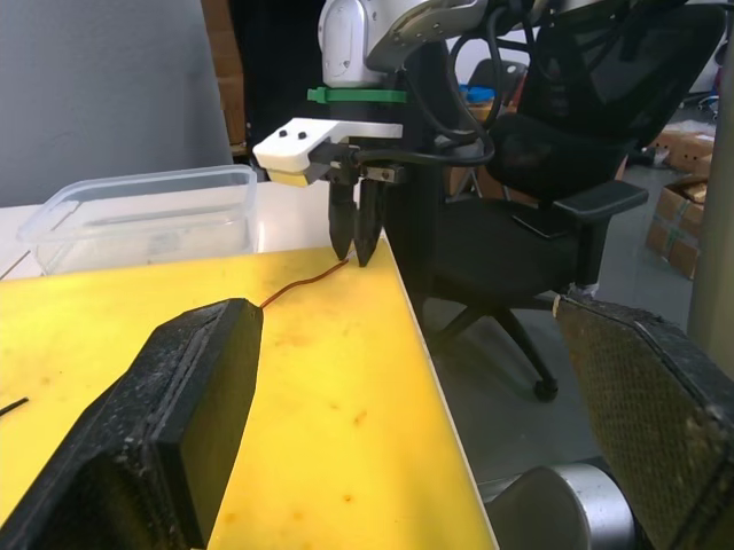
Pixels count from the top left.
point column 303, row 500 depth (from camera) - 0.214 m.
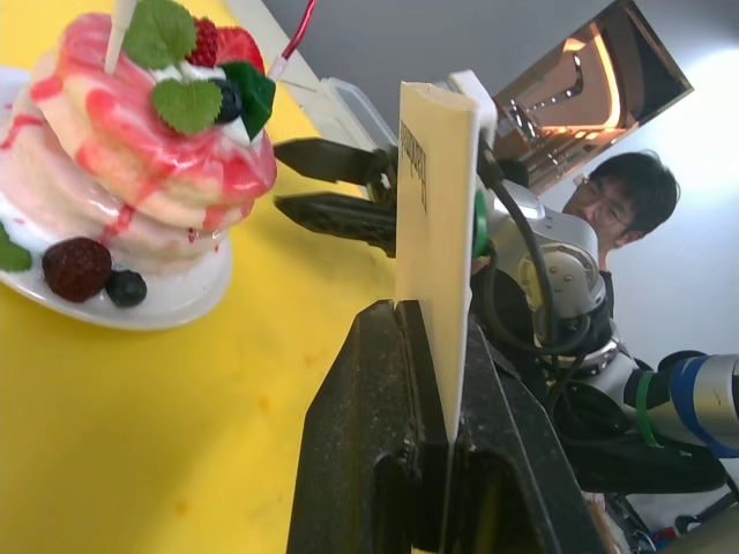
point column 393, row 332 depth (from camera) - 0.076 m.
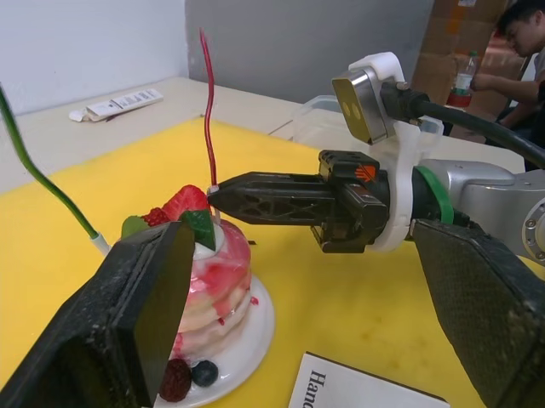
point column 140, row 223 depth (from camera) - 0.172 m.
